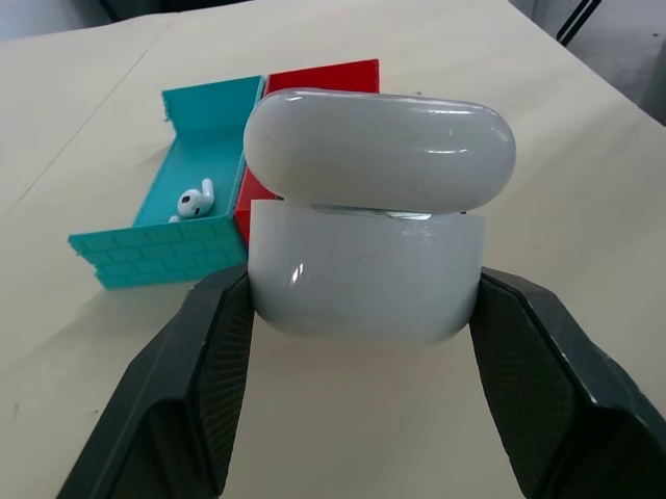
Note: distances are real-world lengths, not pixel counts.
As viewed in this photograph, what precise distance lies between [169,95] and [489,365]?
1.207 feet

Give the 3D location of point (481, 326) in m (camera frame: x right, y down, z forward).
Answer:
(0.033, 0.016, 0.089)

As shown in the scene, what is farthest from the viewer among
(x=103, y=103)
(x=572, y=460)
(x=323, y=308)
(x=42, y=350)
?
(x=103, y=103)

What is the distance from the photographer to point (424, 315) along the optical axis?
83mm

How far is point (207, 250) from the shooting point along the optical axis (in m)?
0.221

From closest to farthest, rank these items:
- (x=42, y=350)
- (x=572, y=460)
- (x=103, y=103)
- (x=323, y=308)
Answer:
(x=572, y=460) < (x=323, y=308) < (x=42, y=350) < (x=103, y=103)

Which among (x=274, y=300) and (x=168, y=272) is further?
(x=168, y=272)

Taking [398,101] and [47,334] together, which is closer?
[398,101]

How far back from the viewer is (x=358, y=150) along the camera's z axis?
0.252ft

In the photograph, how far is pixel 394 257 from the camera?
8.2 cm

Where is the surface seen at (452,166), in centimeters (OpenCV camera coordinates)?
(2.3, -1.6, 7.7)

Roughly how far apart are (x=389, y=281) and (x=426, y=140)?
0.092ft

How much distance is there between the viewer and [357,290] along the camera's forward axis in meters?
0.083

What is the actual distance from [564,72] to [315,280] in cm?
40.5

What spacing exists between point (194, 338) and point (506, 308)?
5.7 centimetres

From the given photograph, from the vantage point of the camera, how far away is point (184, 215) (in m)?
0.266

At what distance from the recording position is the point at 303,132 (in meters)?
0.077

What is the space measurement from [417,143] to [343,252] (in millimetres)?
25

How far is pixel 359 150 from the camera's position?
77 mm

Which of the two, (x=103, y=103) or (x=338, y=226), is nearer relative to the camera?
(x=338, y=226)

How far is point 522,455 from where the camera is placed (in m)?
0.070

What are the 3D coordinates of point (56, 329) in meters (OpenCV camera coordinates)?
(-0.154, 0.044, 0.228)

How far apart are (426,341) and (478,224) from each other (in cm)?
2.7
